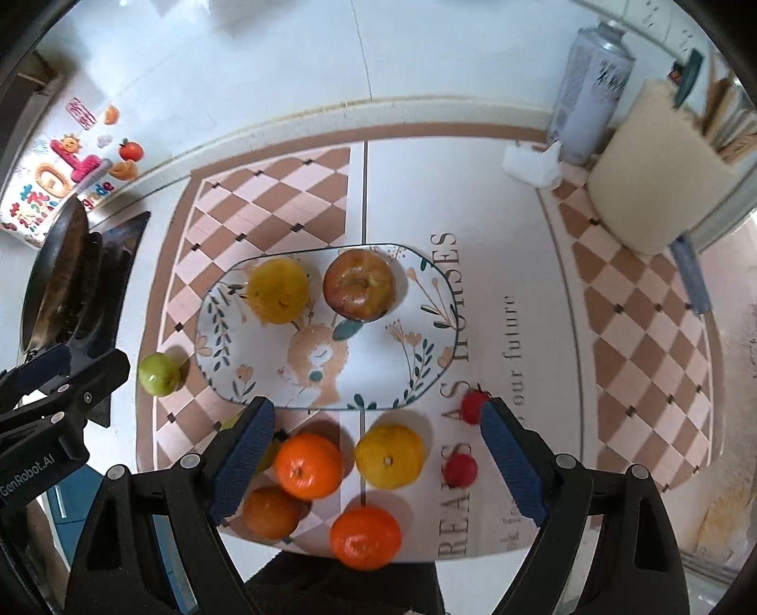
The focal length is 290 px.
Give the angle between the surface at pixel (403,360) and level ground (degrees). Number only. 9
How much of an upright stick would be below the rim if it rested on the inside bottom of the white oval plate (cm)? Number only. 2.0
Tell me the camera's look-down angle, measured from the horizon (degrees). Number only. 70
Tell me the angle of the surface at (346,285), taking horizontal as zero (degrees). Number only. 11
